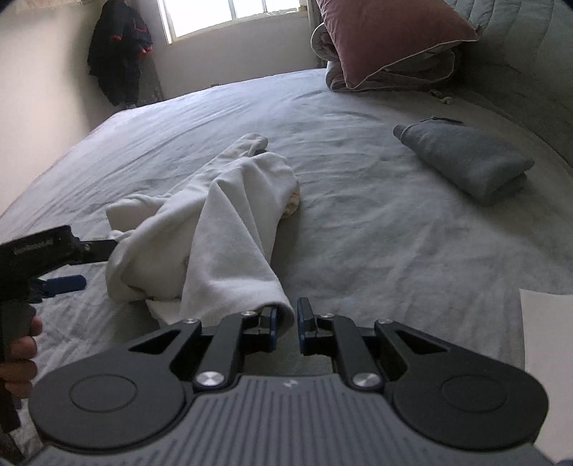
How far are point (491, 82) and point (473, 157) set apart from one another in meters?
0.51

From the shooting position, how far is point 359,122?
1.620 ft

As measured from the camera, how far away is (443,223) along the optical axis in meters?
0.26

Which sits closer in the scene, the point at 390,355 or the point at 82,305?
the point at 390,355

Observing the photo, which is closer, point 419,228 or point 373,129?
point 419,228

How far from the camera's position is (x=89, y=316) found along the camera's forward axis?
230 millimetres

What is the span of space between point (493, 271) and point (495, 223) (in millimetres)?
81

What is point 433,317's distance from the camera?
181 mm

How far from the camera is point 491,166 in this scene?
24.6 cm

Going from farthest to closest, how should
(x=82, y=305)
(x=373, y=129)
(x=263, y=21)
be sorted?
(x=263, y=21) → (x=373, y=129) → (x=82, y=305)

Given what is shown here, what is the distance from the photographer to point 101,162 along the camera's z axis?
65.9 cm

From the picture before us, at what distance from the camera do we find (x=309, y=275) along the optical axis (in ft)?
0.77

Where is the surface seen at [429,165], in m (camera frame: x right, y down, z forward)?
(0.206, -0.107, 0.342)

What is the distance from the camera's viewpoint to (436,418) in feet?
0.13

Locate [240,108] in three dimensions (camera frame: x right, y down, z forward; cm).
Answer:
(-15.3, -40.4, 75.2)

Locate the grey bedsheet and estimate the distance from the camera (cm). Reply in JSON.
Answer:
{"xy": [358, 229], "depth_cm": 27.1}

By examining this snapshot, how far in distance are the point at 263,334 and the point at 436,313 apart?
15.7 cm

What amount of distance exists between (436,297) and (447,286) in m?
0.02
